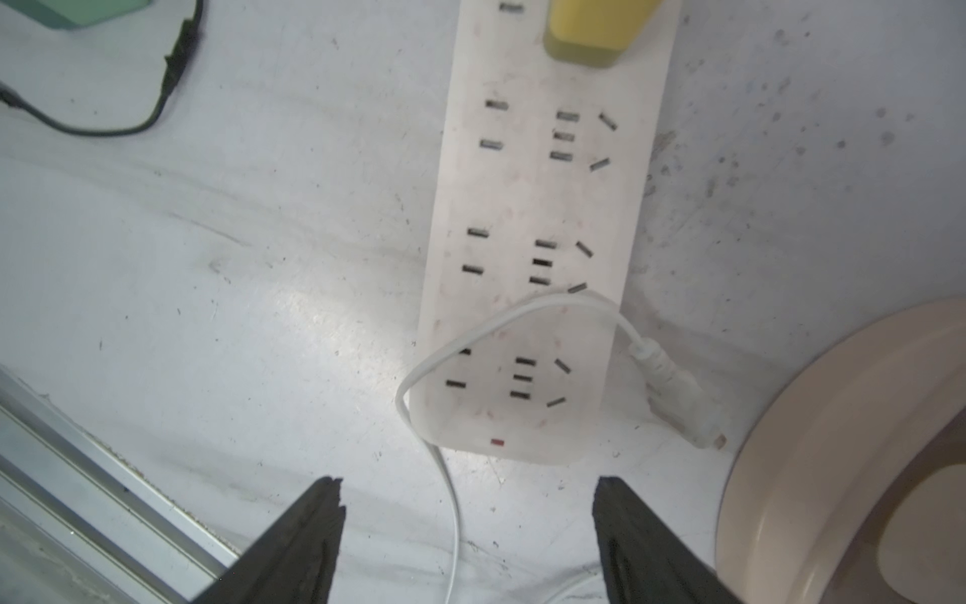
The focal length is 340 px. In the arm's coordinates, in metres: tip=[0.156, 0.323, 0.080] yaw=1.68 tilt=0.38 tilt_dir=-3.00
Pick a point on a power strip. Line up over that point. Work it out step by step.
Power strip: at (548, 135)
Spot straight below the gripper: (477, 430)
Offset right in the image ≈ 0.026 m
Offset up in the image ≈ 0.105 m
Image right, in the arm's axes = (cos(yaw), sin(yaw)) = (cos(1.68), sin(1.68)) = (-0.109, 0.994)
Image up, in the arm's axes = (-sin(yaw), cos(yaw)) = (-0.994, -0.109)
Move = offset right × image right + offset up × image up = 0.026 × (-0.109, 0.994) + 0.105 × (-0.994, -0.109) = (-0.107, 0.014) m
Target = tip + move = (0.156, 0.323) + (-0.107, 0.014) = (0.049, 0.337) m
Distance to move = √((-0.107)² + 0.014²) = 0.108 m
Lined up already (within 0.02 m)? 0.108 ≥ 0.02, so no
